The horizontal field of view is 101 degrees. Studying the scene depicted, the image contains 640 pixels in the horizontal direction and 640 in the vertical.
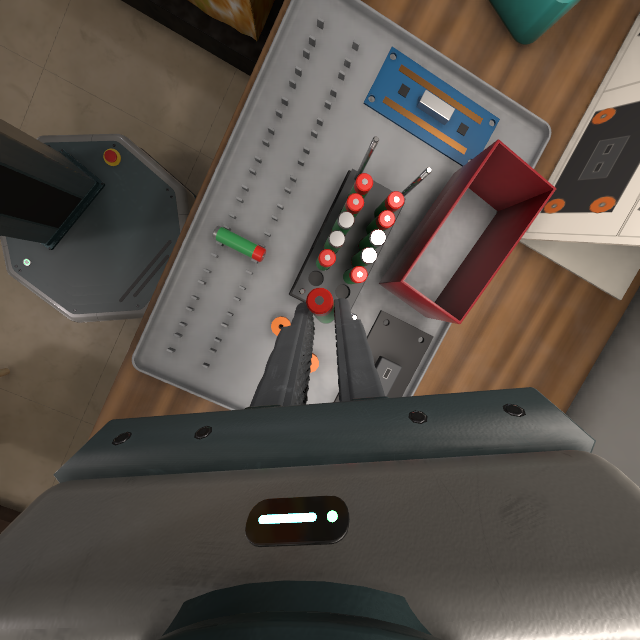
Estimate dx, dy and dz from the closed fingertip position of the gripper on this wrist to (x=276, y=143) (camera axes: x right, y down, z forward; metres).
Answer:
(-0.058, -0.217, 0.120)

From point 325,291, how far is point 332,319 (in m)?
0.053

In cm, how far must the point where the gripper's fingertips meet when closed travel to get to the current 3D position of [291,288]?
14.5

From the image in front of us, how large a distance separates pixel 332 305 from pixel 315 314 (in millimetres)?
14

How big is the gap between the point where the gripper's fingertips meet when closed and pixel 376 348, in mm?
175

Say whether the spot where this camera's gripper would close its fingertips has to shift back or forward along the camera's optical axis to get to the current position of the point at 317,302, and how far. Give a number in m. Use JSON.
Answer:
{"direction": "back", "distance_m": 0.034}

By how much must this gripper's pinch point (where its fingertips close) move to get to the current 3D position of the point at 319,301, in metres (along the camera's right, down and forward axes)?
(-0.004, -0.008, -0.034)

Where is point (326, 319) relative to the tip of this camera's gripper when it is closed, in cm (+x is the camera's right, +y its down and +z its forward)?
(0.2, 0.4, -0.2)

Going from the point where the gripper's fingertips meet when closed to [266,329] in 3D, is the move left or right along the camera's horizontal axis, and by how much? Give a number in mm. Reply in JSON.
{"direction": "left", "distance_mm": 75}

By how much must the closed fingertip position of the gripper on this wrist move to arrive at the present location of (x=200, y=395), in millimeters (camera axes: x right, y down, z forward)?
(-160, 103, 136)

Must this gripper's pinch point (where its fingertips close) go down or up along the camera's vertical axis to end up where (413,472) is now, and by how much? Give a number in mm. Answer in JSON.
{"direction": "down", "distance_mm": 36}

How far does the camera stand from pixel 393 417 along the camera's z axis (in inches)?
2.74

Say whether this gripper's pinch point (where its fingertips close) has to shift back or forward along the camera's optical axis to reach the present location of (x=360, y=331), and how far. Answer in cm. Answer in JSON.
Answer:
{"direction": "back", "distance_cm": 6.5}

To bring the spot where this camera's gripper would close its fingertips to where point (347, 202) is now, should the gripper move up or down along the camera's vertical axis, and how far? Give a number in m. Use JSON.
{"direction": "up", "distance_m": 0.118}

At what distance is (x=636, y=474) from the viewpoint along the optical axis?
0.314 meters

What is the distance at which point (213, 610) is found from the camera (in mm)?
36

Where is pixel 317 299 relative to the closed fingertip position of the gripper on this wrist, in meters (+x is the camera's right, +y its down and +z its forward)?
(-0.005, -0.009, -0.034)

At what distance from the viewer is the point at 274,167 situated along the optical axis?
0.331 metres

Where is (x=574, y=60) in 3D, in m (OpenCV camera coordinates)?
(0.337, -0.344, 0.348)

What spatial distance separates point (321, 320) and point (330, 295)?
0.136 ft
